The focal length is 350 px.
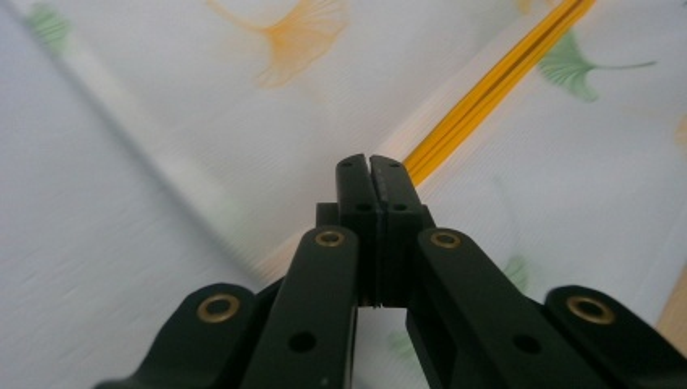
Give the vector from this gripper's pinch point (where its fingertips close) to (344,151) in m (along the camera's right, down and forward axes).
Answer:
(-0.010, -0.019, 0.031)

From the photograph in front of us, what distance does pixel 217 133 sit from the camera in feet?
0.446

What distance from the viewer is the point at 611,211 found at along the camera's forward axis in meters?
0.151

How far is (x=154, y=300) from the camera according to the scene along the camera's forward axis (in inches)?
4.45

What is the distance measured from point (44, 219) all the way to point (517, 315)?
0.142 metres

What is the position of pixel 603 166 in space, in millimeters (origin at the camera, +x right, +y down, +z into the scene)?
(115, -13, 154)

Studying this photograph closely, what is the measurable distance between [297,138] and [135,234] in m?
0.067

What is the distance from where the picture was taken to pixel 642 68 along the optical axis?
0.586 ft

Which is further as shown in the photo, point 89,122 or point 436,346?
point 89,122

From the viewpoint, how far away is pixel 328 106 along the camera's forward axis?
14.8 centimetres

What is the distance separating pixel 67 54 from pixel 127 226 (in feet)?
0.254

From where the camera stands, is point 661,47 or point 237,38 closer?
point 237,38

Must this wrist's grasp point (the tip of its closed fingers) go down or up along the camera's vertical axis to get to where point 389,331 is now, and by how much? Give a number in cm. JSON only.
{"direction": "down", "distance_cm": 4.3}

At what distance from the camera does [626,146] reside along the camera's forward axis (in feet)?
0.524

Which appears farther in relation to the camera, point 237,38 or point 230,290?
point 237,38

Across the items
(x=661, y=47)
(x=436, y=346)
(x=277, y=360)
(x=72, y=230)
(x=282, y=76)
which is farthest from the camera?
(x=661, y=47)

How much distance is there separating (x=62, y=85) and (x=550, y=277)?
8.10 inches

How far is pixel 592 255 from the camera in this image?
145 millimetres

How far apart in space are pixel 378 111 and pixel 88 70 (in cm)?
11.7

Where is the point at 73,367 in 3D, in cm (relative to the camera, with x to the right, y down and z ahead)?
(-8.0, 5.1, 10.3)

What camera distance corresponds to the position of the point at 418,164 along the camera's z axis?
0.145 metres

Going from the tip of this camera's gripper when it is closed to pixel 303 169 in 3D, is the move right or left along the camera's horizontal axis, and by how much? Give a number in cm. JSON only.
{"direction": "left", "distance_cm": 2.5}

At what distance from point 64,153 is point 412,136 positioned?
0.132 meters

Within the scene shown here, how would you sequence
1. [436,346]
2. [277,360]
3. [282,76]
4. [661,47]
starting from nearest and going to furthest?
[277,360]
[436,346]
[282,76]
[661,47]

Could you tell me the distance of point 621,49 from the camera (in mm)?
181

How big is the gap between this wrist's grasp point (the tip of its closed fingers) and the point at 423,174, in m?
0.041

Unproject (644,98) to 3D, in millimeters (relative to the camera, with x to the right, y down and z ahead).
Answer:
(148, -48, 172)
